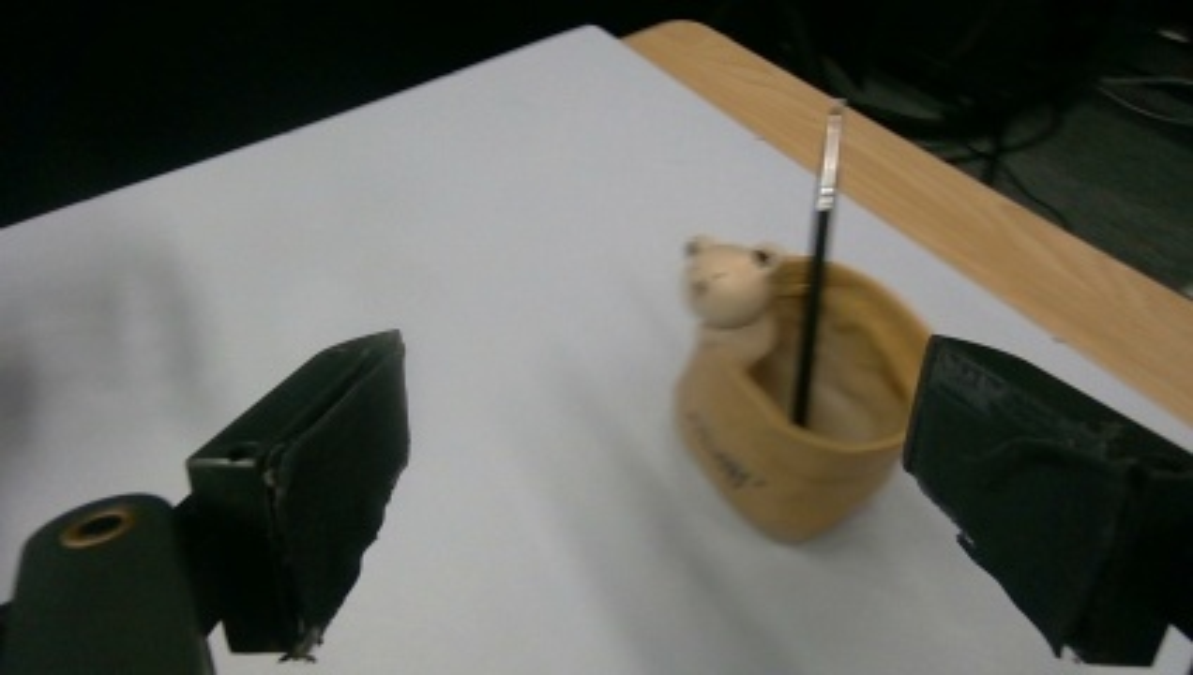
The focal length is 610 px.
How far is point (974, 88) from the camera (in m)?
1.39
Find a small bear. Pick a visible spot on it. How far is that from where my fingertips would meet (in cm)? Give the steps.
Where the fingertips would meet: at (643, 372), depth ~ 11.2 cm
Small bear: at (727, 274), depth ~ 18.0 cm
Ahead = object depth - fingertip depth = 18.0 - 11.2 = 6.8 cm
Right of the fingertips ~ 3.0 cm
Down from the fingertips ~ -2.5 cm
Straight-line distance = sqrt(ahead**2 + right**2 + down**2) = sqrt(6.8**2 + 3.0**2 + (-2.5)**2) = 7.8 cm
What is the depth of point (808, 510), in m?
0.20
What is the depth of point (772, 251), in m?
0.18
